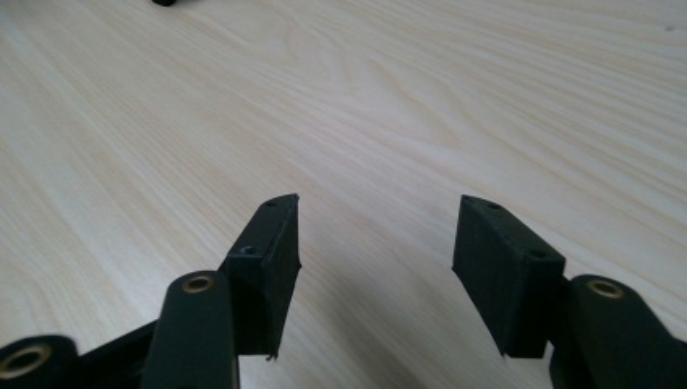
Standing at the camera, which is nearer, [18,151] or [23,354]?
[23,354]

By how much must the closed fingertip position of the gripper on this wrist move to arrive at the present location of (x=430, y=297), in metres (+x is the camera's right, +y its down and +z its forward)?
(0.021, 0.027, 0.008)

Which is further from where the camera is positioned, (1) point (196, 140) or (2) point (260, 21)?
(2) point (260, 21)

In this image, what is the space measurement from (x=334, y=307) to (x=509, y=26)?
0.557ft

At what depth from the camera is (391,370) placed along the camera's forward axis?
4.34 inches

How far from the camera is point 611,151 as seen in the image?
14.3 cm

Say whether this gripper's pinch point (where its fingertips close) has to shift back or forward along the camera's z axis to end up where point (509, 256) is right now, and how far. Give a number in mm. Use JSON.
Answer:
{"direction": "back", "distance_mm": 40}

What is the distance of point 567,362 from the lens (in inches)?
2.47

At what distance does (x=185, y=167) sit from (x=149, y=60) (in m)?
0.08

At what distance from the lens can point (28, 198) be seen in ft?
0.50

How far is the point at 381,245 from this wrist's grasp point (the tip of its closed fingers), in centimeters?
2.2

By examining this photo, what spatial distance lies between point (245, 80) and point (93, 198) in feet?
0.29

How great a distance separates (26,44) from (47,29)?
0.049 ft

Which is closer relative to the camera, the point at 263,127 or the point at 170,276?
the point at 170,276

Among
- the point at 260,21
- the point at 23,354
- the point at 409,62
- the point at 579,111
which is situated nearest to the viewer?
the point at 23,354

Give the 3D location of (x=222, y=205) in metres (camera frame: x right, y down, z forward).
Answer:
(-0.049, 0.004, 0.144)

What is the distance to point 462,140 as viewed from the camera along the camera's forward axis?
0.497ft

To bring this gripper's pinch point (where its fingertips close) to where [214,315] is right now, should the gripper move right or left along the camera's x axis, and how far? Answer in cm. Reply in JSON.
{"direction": "left", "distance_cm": 3.0}

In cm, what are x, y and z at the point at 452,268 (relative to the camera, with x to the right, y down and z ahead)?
(3.9, 2.6, 12.3)

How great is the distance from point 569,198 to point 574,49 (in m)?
0.09

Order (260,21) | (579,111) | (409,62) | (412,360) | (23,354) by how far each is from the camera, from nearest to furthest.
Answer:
(23,354) → (412,360) → (579,111) → (409,62) → (260,21)

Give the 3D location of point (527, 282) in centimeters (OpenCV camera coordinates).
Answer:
(3.6, 1.7, 6.8)

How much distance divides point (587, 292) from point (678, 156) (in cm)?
12.2

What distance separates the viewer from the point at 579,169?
0.14 metres

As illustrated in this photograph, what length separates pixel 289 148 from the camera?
0.512 ft

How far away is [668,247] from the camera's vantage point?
12.3cm

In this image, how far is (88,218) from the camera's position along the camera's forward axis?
0.477 feet
